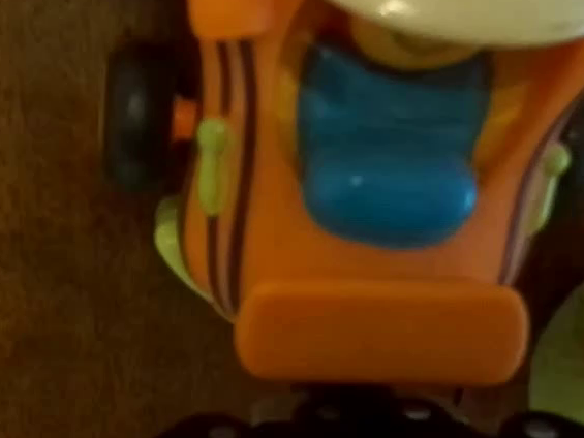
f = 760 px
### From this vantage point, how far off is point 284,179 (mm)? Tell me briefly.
The distance between the lens and point 284,179 is 111 millimetres.

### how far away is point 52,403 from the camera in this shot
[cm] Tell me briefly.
In camera coordinates, point 52,403 has a depth of 18.2 centimetres.

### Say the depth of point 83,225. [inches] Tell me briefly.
In this image, the depth of point 83,225 is roughly 6.6 inches.

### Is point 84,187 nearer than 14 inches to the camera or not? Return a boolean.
True

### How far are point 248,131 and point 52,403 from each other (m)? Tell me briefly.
A string stretched from point 248,131 to point 52,403 would measure 0.107 metres.

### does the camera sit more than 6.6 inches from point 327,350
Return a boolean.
False

